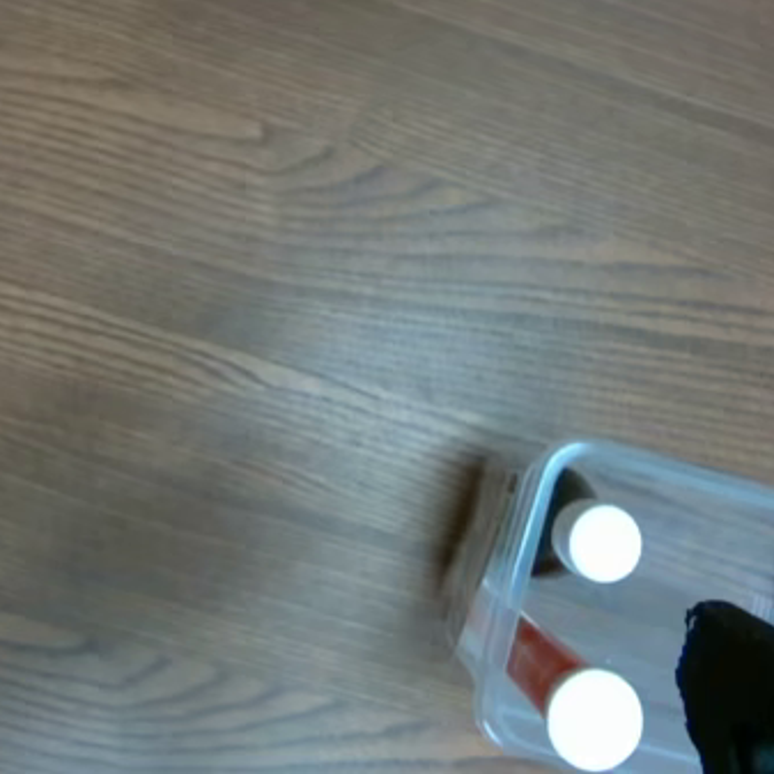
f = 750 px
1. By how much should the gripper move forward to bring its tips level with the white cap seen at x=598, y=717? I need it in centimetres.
11.0 cm
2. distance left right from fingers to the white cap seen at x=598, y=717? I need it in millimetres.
Right by 98 mm
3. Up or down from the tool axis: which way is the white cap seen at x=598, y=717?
Down
